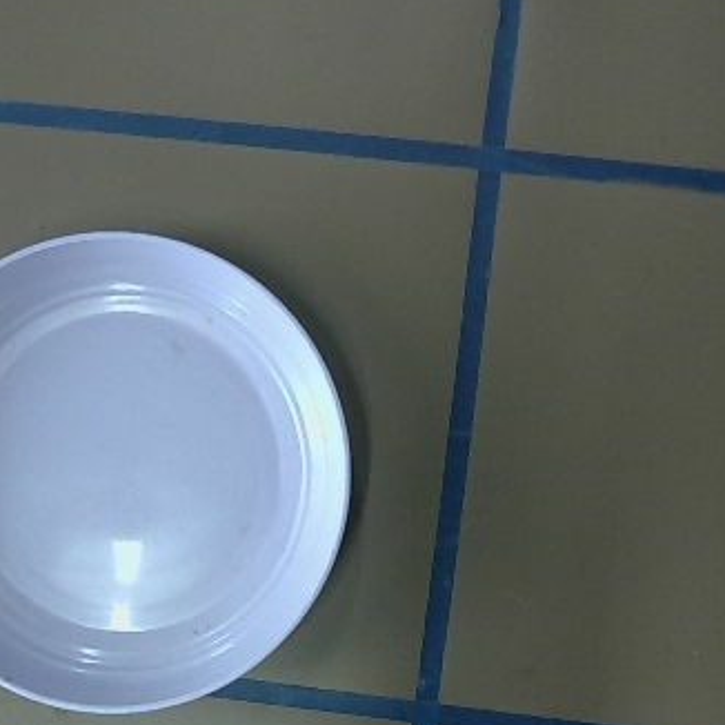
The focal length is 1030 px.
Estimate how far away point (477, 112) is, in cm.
44.0
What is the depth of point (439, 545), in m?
0.444
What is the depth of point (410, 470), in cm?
44.4
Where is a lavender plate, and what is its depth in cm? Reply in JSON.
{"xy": [116, 468], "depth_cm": 44.9}
